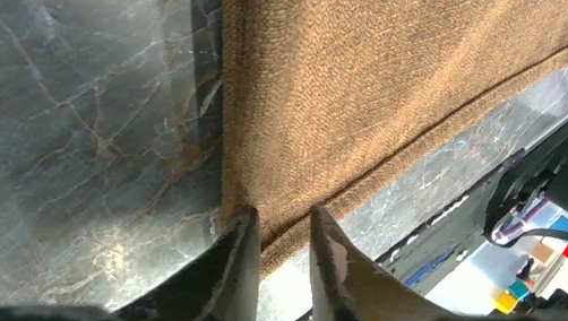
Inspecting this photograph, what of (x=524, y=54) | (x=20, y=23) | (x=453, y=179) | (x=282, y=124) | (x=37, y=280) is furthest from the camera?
(x=453, y=179)

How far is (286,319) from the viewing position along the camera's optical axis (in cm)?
23.2

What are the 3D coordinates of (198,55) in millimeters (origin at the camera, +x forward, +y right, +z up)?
(107, -19, 23)

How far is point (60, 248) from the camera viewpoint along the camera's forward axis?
111mm

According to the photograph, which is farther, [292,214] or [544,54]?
[544,54]

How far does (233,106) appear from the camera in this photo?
0.121m

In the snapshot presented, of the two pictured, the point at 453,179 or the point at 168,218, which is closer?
the point at 168,218

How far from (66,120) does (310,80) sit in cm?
6.3

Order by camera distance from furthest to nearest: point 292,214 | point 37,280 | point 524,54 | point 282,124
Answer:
point 524,54 > point 292,214 > point 282,124 > point 37,280

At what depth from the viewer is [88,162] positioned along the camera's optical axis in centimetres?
10.3

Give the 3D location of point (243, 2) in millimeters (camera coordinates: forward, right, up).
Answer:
(105, -9, 34)

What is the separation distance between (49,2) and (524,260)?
865 millimetres

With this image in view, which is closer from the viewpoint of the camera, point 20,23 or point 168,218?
point 20,23

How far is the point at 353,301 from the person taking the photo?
3.03 inches

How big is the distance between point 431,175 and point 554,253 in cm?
73.6

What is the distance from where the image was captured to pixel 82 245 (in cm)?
11.5

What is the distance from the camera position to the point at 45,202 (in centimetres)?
10.2

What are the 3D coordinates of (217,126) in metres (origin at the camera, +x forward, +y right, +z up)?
(0.124, -0.017, 0.009)

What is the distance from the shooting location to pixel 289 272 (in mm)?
202

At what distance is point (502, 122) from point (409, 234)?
8.7cm

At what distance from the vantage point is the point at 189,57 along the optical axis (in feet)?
0.344

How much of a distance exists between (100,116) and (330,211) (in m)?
0.105

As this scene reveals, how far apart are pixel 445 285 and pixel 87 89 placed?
0.412 metres
